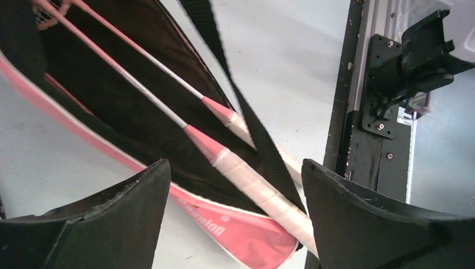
What's the left-right separation from the fingertips to the black strap at (273, 162)? No need to be exact.
=> right: 0.04 m
Looking down the gripper's axis, how far ahead of the tips is the black strap at (273, 162)? No need to be exact.
=> roughly 0.07 m
how much further does the gripper need to advance to be level with the white handle at (229, 165)
No need to be exact.
=> roughly 0.06 m
